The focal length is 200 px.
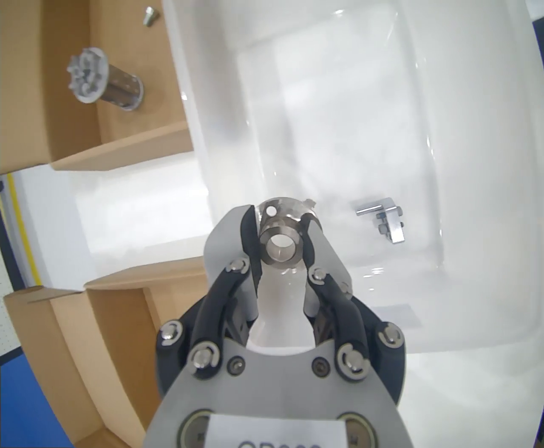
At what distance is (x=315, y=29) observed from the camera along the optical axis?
0.187 meters

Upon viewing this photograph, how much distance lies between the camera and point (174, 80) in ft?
0.735

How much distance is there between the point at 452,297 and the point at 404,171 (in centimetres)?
13.8

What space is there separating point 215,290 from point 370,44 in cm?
24.7

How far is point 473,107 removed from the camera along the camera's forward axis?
0.166 meters

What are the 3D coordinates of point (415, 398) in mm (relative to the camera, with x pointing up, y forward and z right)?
(-207, 223, 175)

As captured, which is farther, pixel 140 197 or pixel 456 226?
pixel 140 197

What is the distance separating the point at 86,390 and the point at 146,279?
36.8 cm

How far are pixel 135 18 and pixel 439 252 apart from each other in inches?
17.05

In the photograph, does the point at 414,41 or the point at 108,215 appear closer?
the point at 414,41

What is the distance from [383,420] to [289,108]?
0.231m

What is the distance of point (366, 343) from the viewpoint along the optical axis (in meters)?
0.066

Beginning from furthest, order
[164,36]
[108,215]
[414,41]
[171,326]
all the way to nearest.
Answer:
[108,215]
[164,36]
[414,41]
[171,326]

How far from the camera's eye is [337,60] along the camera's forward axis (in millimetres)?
187

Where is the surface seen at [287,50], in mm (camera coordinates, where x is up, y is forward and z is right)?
(175, 196, 19)

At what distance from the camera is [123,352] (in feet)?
0.850

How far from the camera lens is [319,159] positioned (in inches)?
8.07

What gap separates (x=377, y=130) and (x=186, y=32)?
0.182m

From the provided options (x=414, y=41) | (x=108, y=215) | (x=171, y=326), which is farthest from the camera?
(x=108, y=215)

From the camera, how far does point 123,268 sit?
0.296 m

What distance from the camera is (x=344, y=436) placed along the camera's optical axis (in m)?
0.046

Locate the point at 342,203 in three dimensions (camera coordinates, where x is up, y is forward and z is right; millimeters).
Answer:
(22, 207, 75)
